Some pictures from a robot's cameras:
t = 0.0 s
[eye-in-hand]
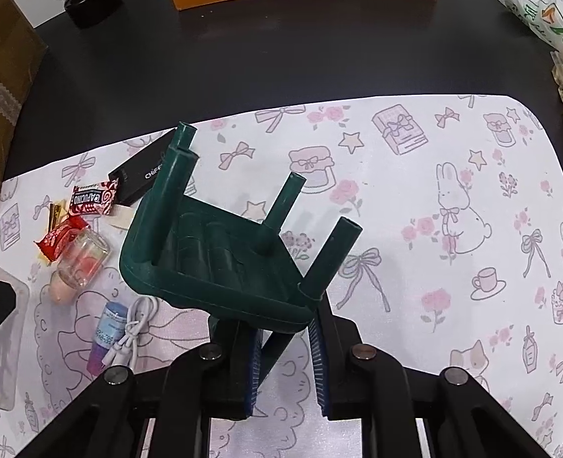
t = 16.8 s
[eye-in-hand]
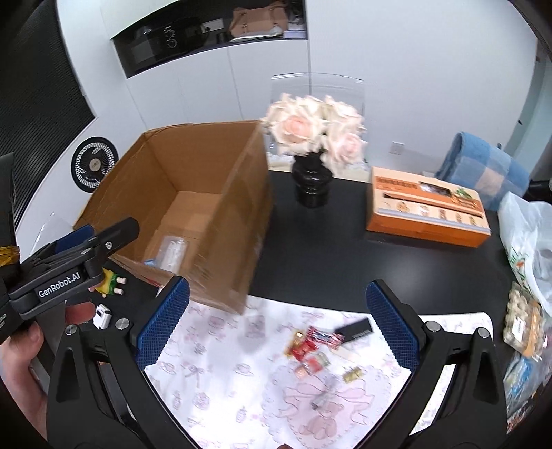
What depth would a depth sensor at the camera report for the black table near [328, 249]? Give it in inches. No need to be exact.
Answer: It's about 17 inches away.
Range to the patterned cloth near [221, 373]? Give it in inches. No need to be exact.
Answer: 12 inches from the camera.
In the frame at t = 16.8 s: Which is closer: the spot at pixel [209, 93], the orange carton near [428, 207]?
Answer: It's the orange carton near [428, 207].
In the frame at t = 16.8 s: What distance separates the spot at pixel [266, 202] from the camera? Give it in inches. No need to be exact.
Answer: The depth is 17 inches.
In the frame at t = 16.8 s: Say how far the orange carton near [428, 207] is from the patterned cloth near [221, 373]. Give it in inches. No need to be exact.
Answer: Looks like 21 inches.
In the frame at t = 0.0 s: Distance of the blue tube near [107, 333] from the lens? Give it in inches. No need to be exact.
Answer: Close to 7 inches.
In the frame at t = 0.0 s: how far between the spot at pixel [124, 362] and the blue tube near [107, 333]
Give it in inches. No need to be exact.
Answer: My estimate is 1 inch.
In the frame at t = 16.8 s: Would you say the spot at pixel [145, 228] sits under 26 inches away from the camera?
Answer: yes
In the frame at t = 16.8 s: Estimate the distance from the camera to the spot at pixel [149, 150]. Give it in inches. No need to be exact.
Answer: Its depth is about 17 inches.
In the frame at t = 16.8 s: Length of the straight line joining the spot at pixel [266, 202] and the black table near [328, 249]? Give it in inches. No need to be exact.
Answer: About 6 inches.
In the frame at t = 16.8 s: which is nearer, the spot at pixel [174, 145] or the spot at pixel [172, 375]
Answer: the spot at pixel [172, 375]
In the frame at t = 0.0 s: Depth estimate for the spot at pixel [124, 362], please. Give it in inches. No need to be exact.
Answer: 7 inches, roughly.
